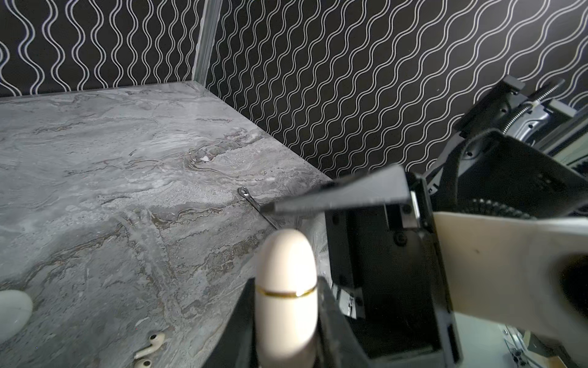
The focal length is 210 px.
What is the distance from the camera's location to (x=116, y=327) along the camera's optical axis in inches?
9.82

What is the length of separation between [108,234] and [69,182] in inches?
4.53

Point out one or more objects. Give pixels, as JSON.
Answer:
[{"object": "white case", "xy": [12, 313]}]

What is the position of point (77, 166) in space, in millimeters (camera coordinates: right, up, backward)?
(-372, 9, -360)

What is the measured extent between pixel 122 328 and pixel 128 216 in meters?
0.16

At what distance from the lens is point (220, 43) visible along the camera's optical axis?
76.8cm

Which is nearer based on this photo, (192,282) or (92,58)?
(192,282)

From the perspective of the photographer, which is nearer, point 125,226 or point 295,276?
point 295,276

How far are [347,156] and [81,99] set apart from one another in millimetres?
737

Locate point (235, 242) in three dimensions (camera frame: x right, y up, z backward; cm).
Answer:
(-10.4, -12.7, -39.7)

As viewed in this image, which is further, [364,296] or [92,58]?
[92,58]

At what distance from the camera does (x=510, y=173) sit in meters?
0.14

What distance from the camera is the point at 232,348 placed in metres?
0.06

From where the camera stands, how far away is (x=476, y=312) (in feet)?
0.33

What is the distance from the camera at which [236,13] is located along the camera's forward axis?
704mm

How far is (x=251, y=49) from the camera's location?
2.390 feet

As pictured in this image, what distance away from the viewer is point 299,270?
2.65 inches

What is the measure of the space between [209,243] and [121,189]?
0.18 metres
